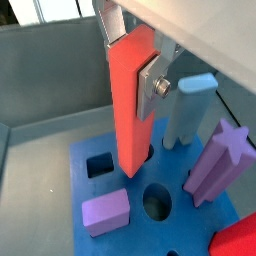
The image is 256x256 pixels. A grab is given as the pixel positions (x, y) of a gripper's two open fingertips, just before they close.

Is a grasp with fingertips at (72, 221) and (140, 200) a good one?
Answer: Yes

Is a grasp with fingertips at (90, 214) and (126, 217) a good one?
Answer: No

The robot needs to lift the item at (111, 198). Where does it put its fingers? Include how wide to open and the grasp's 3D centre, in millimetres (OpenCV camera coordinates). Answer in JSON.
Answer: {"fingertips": [[75, 213], [140, 217]], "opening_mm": 83, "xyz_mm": [-22, 85, 200]}

